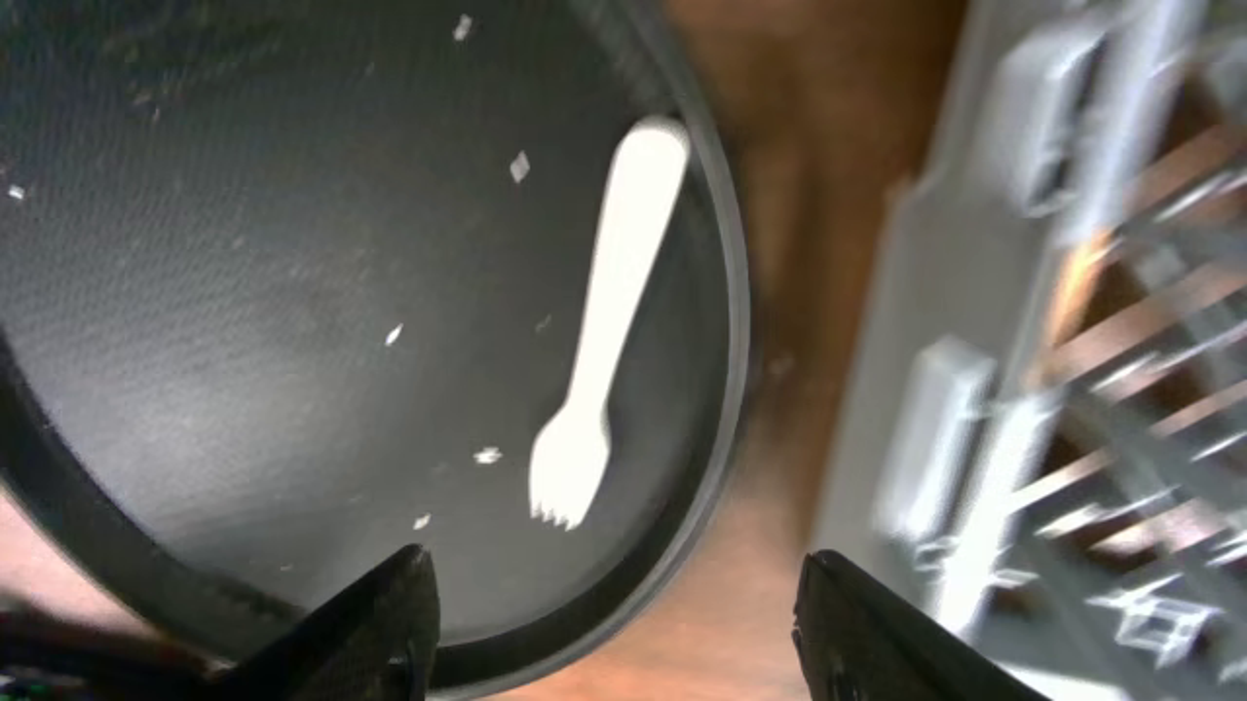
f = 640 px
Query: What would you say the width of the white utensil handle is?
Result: 22 mm
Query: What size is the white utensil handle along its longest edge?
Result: 107 mm
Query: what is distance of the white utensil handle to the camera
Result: 215 mm
